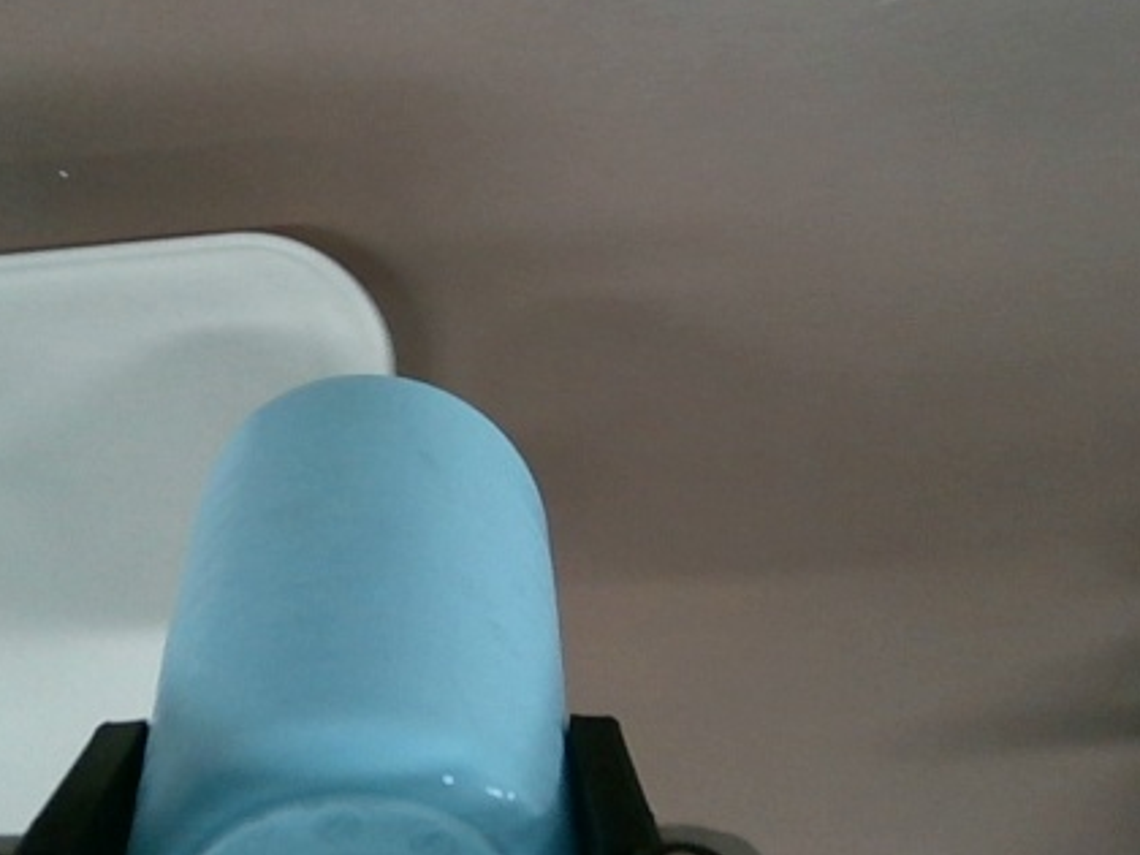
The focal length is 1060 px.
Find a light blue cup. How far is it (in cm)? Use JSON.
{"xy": [354, 655], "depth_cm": 13.3}
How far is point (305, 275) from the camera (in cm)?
26.3
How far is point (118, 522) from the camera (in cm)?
28.6
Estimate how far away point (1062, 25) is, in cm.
24.7
